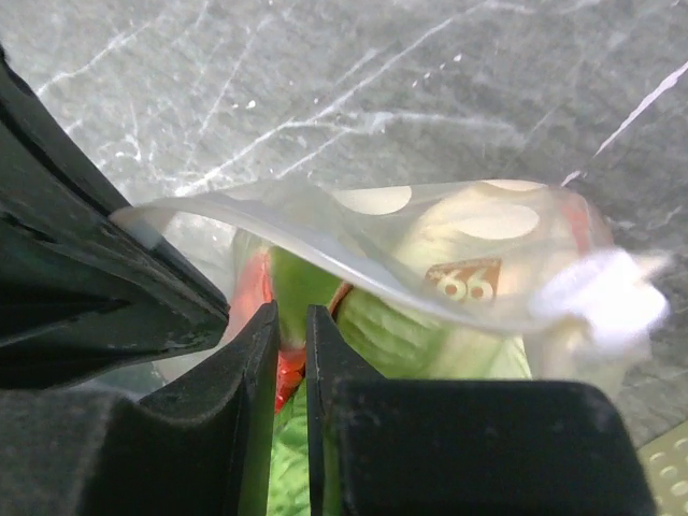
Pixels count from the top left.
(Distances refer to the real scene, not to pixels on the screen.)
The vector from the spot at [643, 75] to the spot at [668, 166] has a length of 5.3 centimeters.
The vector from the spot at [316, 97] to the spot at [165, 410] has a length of 28.7 centimeters.
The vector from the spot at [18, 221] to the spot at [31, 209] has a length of 0.3 centimeters.
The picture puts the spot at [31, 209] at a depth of 6.7 centimeters.
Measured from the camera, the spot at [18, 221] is 6.6 centimeters away.
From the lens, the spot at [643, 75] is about 27.4 centimeters away.
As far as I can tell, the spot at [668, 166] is 27.5 centimeters from the camera.
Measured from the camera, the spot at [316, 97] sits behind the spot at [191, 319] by 20.4 centimeters.
